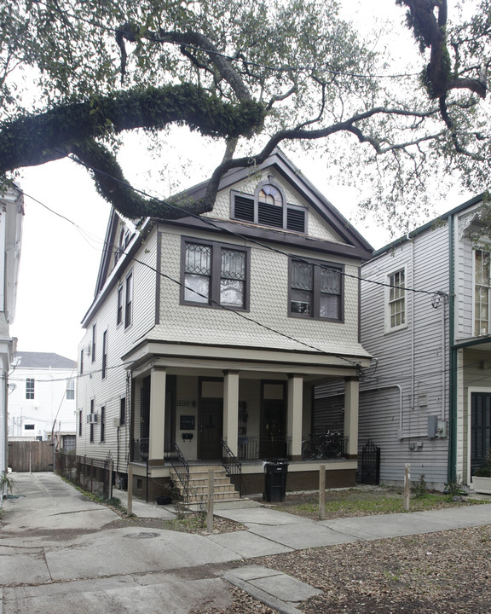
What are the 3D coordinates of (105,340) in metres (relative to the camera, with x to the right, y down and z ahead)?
(-5.59, 1.34, 23.44)

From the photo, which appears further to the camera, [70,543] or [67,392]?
[67,392]

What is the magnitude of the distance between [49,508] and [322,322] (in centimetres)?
906

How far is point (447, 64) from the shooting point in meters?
9.14

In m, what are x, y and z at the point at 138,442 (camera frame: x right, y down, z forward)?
(-3.13, 3.96, 17.22)

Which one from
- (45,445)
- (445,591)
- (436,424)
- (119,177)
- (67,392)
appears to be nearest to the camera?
(445,591)

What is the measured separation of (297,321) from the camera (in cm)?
1741

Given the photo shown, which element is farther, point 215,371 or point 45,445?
point 45,445

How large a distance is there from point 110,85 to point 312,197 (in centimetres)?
1108

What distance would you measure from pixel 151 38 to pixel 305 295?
35.7 ft

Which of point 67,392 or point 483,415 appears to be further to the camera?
point 67,392

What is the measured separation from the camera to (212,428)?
17.9 meters

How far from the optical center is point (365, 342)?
2044 centimetres

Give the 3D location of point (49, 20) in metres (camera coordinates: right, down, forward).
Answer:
(-2.51, -3.66, 7.53)

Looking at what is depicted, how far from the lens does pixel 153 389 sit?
588 inches

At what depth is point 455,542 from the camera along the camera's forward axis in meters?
9.30

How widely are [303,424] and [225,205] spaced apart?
7.91 m

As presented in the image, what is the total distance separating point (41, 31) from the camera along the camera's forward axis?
299 inches

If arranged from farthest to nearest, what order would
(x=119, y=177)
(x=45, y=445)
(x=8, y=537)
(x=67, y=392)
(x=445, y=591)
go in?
(x=67, y=392)
(x=45, y=445)
(x=8, y=537)
(x=119, y=177)
(x=445, y=591)

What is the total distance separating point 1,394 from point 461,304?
12.6 meters

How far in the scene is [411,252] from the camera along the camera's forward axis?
18219 millimetres

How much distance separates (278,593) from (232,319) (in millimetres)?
10169

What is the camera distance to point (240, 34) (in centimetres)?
1034
